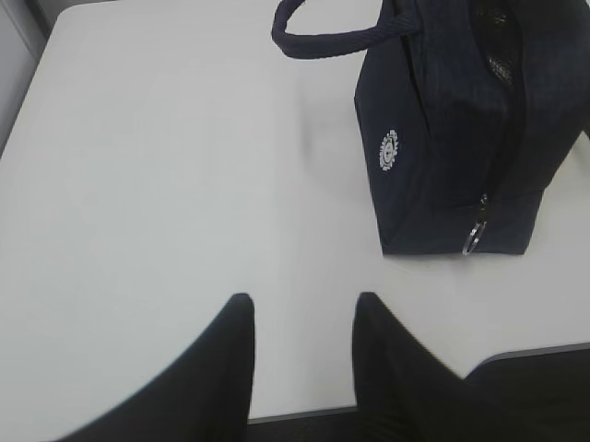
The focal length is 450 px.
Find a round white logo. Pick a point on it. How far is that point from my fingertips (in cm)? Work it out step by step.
Where the fingertips would meet: at (303, 325), depth ≈ 12.0 cm
Round white logo: at (388, 152), depth ≈ 38.8 cm
Forward = object depth - fingertip depth = 38.8 - 12.0 = 26.8 cm
Right of the fingertips ≈ 7.8 cm
Down from the fingertips ≈ -7.8 cm
Total distance = √(forward² + right² + down²) = √(26.8² + 7.8² + (-7.8)²) = 29.0 cm
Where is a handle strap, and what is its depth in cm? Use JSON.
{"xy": [324, 45], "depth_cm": 32.1}
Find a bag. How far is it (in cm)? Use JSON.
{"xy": [472, 97], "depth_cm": 27.6}
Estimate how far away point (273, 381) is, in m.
0.348
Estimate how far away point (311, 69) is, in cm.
57.1
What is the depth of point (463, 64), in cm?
28.3
